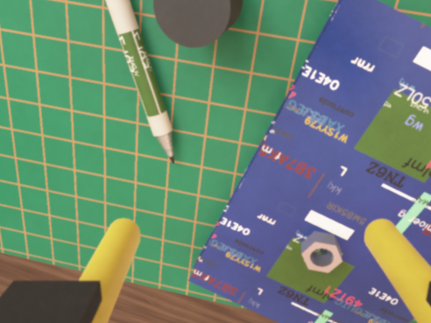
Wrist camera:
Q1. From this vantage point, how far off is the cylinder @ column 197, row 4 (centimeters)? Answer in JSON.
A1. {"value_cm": 15.7}

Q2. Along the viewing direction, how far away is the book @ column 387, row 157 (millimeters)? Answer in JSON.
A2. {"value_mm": 195}

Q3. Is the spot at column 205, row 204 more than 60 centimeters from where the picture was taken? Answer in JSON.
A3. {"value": false}

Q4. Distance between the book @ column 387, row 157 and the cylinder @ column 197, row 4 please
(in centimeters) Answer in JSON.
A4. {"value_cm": 11.7}

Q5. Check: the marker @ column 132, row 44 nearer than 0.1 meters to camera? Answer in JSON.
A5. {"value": false}

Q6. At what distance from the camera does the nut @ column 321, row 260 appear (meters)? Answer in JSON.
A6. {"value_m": 0.224}

